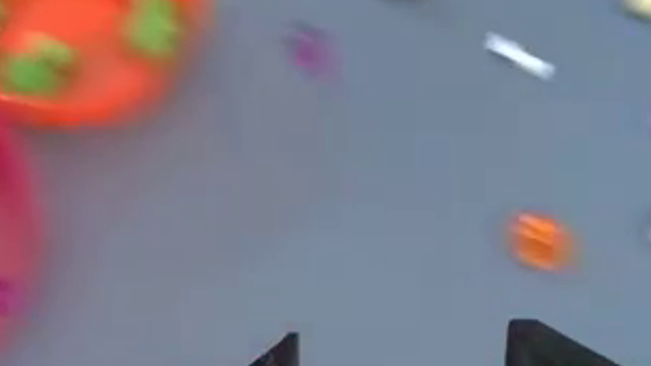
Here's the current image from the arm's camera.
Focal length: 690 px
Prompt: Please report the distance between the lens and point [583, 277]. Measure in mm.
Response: 318 millimeters

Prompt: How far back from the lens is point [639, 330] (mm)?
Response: 314 millimeters

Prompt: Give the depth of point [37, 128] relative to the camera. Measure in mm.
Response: 288 millimeters

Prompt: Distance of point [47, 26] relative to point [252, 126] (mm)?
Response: 97 millimeters

